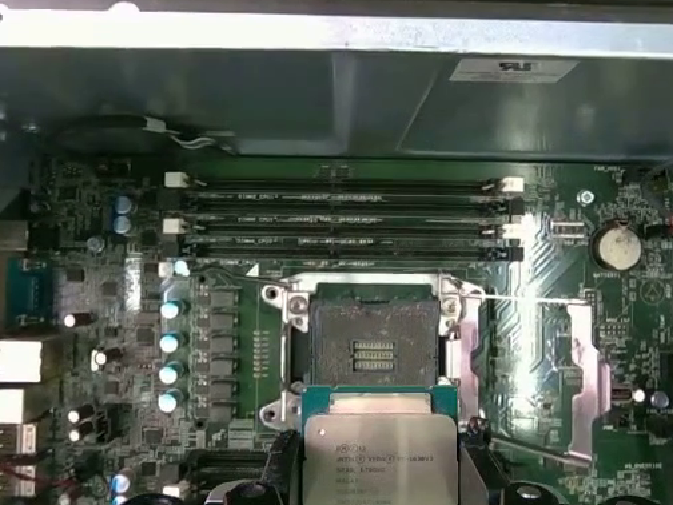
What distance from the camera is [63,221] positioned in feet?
0.81

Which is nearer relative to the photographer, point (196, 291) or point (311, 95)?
point (311, 95)

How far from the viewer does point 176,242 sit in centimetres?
23.0

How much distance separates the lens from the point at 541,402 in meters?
0.24

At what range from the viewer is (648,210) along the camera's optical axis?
0.25m

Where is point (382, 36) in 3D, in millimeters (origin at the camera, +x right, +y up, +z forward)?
(9, 40, 97)

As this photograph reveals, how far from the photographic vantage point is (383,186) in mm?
245

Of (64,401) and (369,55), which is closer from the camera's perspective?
(369,55)

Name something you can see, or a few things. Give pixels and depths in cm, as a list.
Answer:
- cpu (379, 481): 14.7 cm
- open socket (370, 346): 24.3 cm

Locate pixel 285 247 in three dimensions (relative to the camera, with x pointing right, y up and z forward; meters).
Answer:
(-0.024, 0.002, 0.245)

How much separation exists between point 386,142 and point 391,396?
0.359ft

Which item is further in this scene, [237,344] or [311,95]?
[237,344]

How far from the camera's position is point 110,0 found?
0.10m

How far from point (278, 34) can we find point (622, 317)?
0.724 feet

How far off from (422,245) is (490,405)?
3.19 inches

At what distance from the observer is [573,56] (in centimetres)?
9.9

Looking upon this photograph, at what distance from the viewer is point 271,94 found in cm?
16.5

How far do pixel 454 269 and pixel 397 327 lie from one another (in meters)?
0.04
